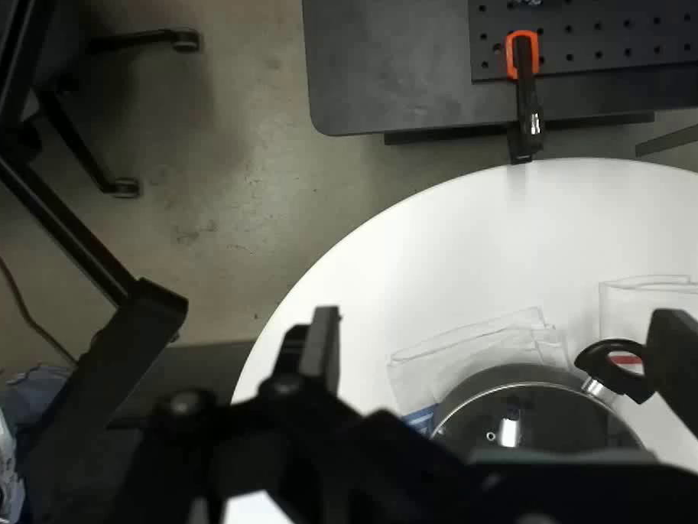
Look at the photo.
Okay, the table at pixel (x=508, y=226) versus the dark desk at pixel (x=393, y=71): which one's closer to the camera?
The dark desk
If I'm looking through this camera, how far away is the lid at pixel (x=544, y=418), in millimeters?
577 millimeters
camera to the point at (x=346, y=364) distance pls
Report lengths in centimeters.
73.3 centimeters
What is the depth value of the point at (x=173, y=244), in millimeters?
1756 millimeters
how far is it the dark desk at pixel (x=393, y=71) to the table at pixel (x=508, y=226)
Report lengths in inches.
9.2 inches
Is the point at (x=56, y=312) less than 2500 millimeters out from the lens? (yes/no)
Yes
